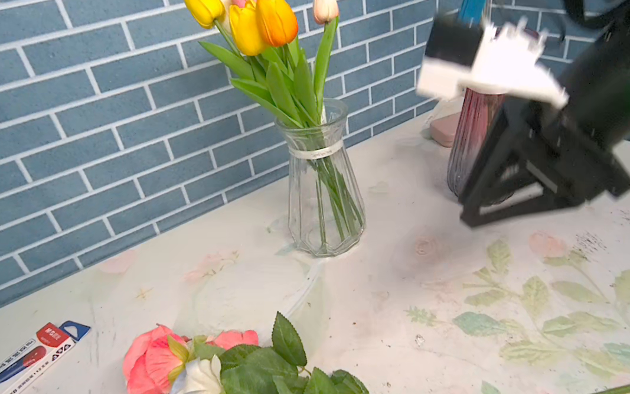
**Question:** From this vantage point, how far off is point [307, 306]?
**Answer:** Approximately 18.8 inches.

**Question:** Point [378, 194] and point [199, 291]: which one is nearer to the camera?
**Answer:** Point [199, 291].

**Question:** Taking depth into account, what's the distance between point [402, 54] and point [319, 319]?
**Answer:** Approximately 22.6 inches.

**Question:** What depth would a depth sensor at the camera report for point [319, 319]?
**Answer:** Approximately 18.2 inches.

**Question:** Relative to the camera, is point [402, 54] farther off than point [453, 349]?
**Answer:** Yes.

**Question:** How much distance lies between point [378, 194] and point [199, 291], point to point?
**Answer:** Approximately 11.8 inches.

